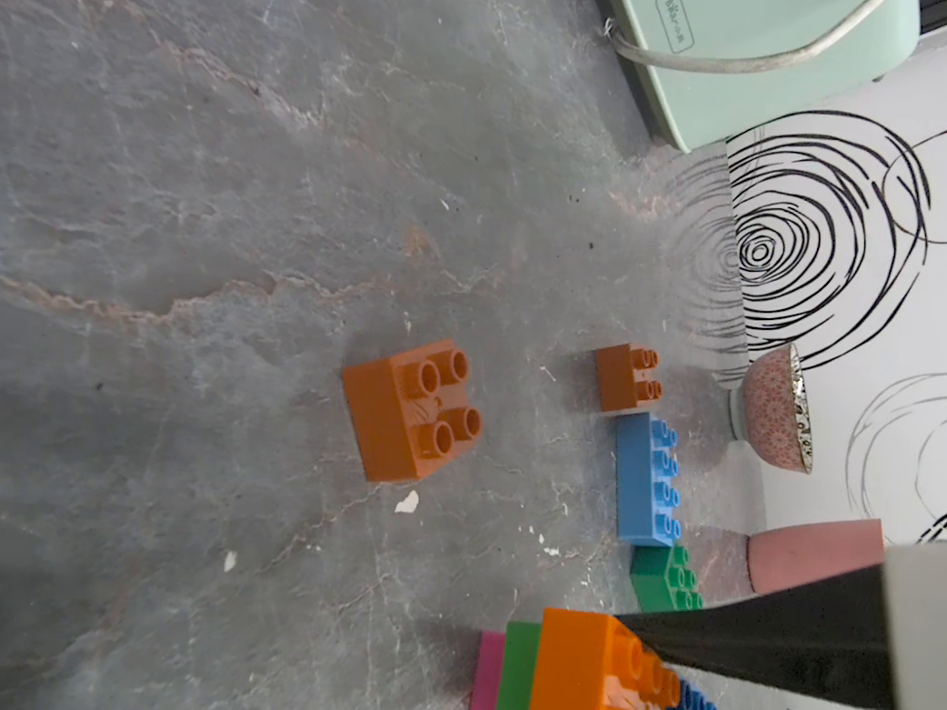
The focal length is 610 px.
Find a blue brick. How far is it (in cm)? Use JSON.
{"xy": [648, 497], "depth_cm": 31.7}
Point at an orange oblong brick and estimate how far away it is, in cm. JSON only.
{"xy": [600, 679], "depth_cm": 15.2}
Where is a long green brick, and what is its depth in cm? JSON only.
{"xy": [521, 630], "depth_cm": 17.6}
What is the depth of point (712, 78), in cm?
40.9
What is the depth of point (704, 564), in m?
0.452
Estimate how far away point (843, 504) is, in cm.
67.9
